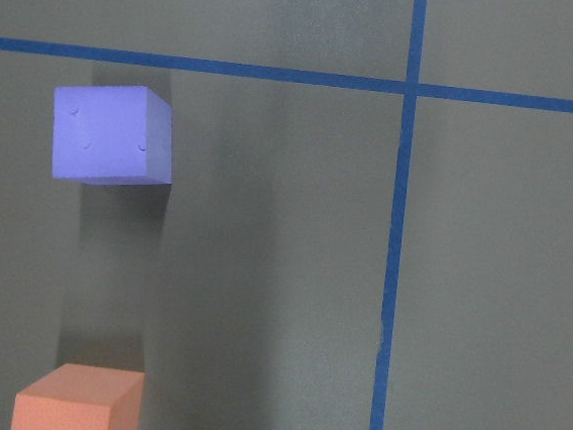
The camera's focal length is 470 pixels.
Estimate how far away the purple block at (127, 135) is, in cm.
31.9
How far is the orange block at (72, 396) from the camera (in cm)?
32.0
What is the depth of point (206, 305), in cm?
35.9
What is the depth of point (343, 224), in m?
0.363
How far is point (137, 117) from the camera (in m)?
0.306
